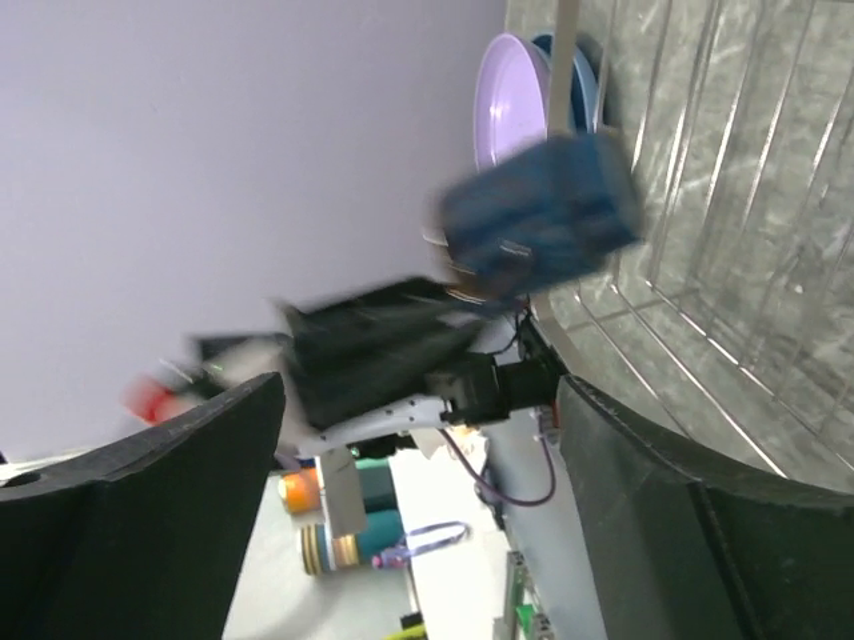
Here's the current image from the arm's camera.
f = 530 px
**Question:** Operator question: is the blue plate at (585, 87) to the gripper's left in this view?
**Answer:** no

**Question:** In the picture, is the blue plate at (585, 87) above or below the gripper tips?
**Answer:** above

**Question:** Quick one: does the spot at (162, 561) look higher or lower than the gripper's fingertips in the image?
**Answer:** lower

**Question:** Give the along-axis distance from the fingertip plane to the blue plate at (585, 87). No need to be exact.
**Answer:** 14 in

